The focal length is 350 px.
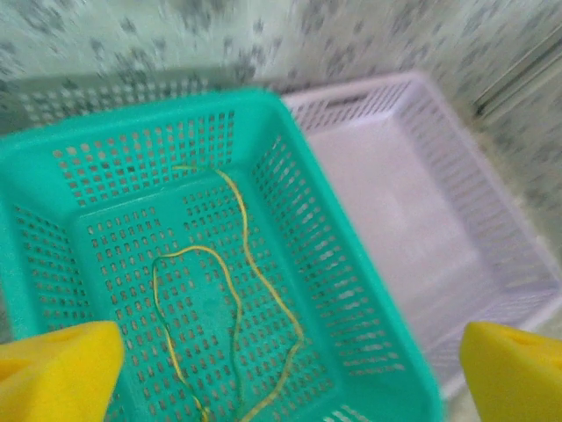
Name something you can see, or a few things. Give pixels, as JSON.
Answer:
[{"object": "yellow cable", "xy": [238, 301]}]

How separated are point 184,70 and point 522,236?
43.9cm

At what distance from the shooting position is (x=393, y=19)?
378 millimetres

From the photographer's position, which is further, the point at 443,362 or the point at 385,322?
the point at 443,362

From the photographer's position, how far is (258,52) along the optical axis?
35.8cm

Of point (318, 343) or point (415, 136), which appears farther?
point (415, 136)

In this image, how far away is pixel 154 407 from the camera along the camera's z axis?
306 millimetres

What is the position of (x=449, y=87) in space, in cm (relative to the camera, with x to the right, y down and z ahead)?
(26.9, -20.3, 56.1)

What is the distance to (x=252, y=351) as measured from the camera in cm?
34.8

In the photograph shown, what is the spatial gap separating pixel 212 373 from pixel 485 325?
30.2 centimetres

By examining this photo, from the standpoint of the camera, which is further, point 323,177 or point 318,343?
point 318,343

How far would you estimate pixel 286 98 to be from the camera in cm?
38.6

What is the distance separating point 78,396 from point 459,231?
1.663ft

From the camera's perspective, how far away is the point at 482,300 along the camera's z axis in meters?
0.453

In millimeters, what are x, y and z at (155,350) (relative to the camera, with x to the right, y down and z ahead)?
(-123, 131, 324)

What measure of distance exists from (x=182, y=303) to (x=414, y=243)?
303mm

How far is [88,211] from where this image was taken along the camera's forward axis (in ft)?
1.148

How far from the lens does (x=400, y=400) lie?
0.298 metres
